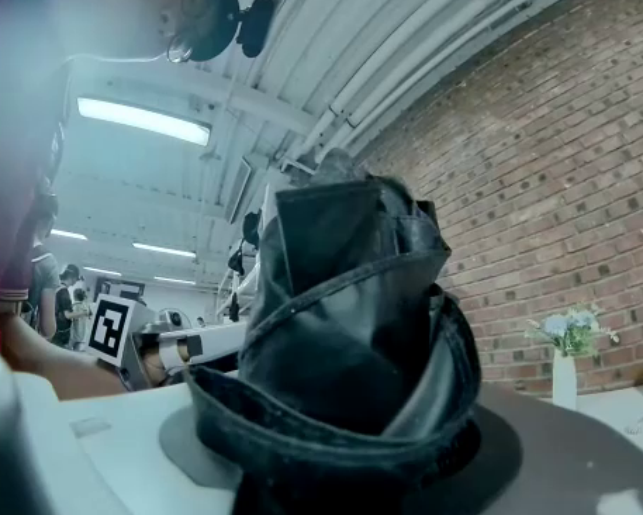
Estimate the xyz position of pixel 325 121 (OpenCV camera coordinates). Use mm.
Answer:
(17, -980, 1407)

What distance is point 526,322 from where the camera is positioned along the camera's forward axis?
56.1 cm

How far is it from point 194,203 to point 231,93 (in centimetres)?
194.8

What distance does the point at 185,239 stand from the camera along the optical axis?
4.009 m

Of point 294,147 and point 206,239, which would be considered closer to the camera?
point 294,147

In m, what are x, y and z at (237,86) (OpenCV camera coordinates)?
(-0.678, -1.336, 1.387)

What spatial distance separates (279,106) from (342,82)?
545mm

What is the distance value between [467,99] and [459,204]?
650 mm

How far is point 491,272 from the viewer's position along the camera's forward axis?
719 mm

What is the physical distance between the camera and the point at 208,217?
2.969 meters

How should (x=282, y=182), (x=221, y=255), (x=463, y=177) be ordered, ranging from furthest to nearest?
(x=221, y=255) > (x=282, y=182) > (x=463, y=177)

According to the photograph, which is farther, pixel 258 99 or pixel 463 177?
pixel 258 99

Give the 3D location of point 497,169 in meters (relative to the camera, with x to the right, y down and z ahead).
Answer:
(0.773, -0.406, 0.739)

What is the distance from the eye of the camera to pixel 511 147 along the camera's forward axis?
681 mm

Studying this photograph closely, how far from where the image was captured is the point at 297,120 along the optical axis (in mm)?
1621

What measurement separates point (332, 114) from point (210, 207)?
2.357m

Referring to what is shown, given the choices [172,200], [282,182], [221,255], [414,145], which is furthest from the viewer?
[221,255]

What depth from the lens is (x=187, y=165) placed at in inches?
88.25

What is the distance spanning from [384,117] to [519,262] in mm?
1380

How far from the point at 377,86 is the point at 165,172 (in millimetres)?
2558

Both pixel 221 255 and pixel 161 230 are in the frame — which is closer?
pixel 161 230

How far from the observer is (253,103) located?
1.442 meters

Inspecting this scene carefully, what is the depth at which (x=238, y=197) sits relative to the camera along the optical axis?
2387mm
